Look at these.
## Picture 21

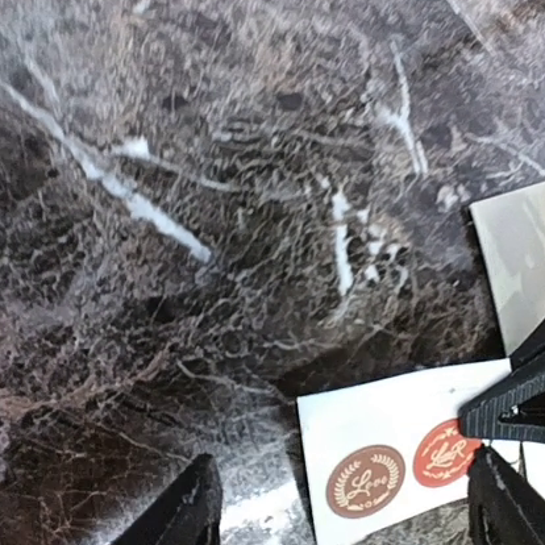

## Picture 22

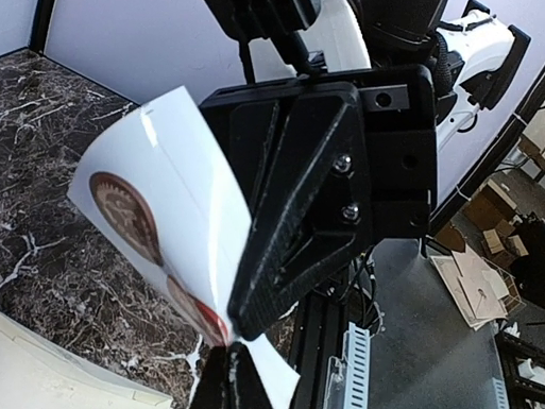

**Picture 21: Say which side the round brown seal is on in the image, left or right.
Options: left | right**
right

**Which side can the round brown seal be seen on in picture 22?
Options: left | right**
left

